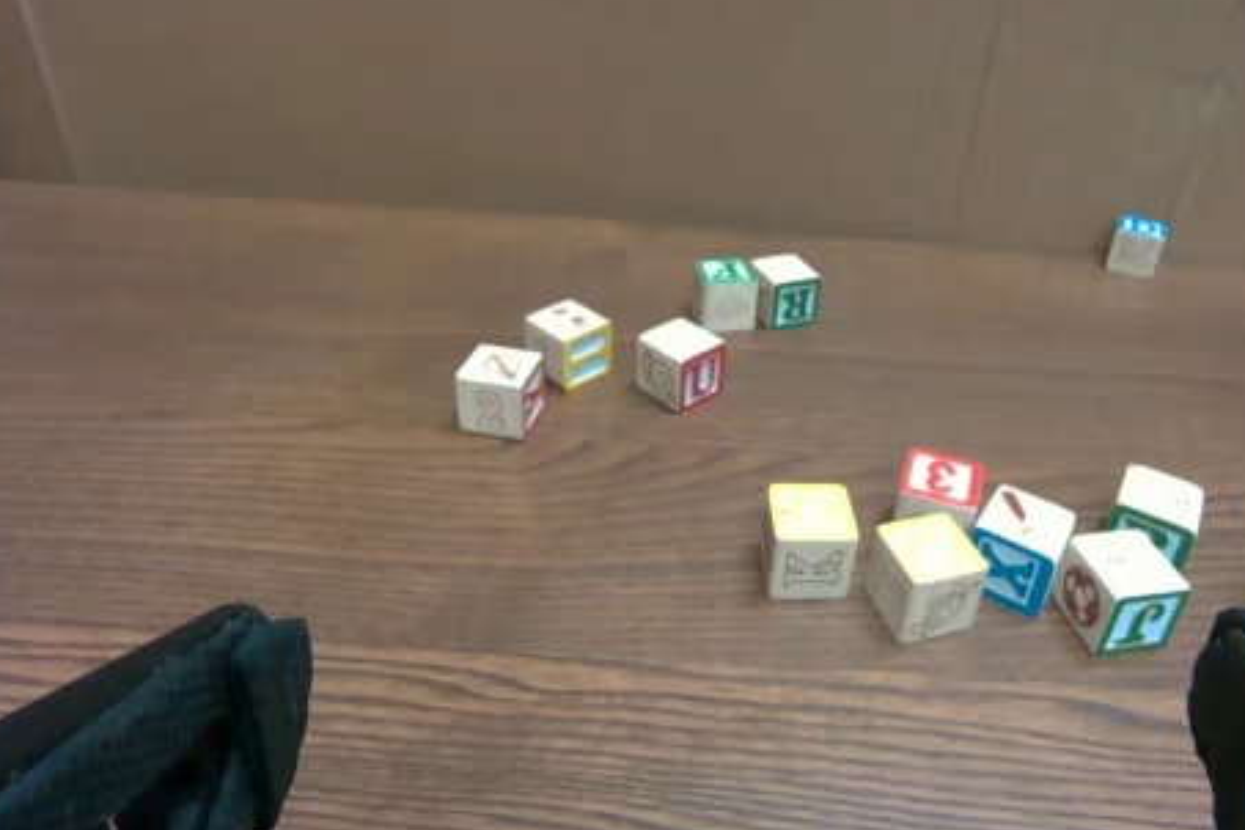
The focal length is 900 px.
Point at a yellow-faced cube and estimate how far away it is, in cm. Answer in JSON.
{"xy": [809, 529], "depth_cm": 31.7}
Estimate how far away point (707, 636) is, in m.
0.31
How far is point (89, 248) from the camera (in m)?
0.54
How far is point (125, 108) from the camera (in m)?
0.65
